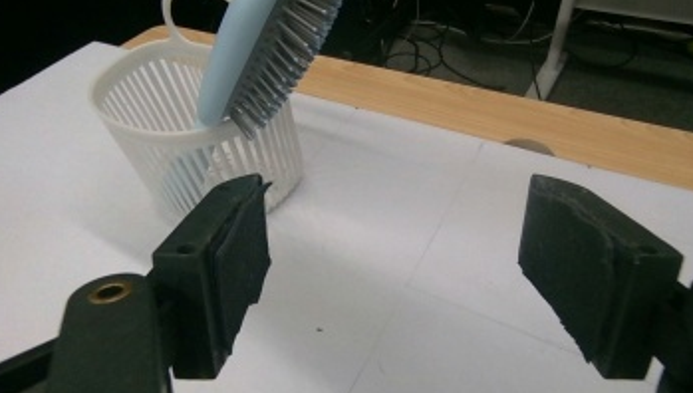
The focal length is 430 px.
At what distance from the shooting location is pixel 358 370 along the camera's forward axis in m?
0.234

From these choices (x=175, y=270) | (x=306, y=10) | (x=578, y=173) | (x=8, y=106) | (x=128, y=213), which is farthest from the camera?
(x=8, y=106)

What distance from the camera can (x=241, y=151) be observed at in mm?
269

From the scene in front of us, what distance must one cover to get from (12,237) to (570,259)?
39.4 cm

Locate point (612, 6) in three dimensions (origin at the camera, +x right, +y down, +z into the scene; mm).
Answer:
(838, -598, 1319)

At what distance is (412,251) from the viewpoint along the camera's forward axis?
11.12 inches

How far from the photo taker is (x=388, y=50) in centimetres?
175.0

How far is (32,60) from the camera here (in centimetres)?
106.2

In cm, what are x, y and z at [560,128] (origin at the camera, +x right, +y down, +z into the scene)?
(19.1, -6.1, 37.6)

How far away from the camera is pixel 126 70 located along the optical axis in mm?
321

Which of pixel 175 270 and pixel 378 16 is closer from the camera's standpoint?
pixel 175 270

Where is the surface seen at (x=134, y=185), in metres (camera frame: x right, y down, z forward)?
(-0.175, -0.009, 0.362)

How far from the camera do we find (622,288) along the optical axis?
6.9 centimetres

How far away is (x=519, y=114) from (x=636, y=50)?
1.596 m

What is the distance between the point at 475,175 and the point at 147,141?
223mm

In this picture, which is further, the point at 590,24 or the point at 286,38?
the point at 590,24

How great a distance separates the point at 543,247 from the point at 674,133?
0.353m

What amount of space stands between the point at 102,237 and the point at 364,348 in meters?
0.216

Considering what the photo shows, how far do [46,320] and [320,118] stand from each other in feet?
0.831

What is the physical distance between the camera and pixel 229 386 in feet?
0.779

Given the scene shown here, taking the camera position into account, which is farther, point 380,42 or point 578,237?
point 380,42

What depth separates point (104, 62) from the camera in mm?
523

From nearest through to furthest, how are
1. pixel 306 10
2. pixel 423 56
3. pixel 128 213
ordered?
pixel 306 10 < pixel 128 213 < pixel 423 56
